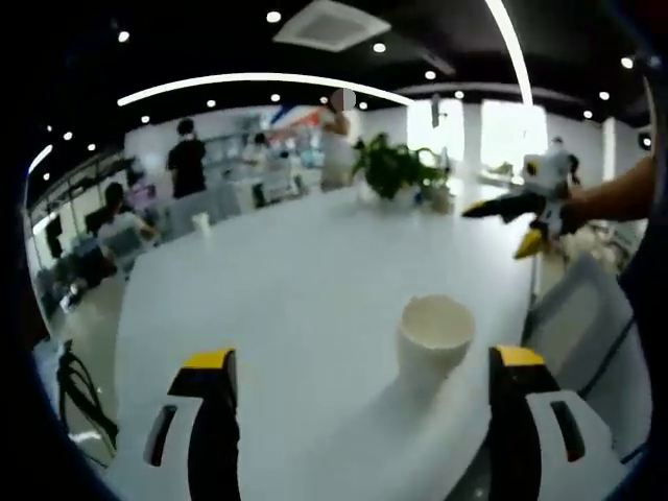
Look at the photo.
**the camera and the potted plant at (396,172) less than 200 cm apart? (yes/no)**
Yes

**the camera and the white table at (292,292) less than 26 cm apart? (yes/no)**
No

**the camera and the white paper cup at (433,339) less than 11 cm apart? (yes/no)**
No

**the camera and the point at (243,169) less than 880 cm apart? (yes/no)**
Yes

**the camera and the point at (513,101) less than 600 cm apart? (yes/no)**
Yes

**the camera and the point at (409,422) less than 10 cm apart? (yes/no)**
No

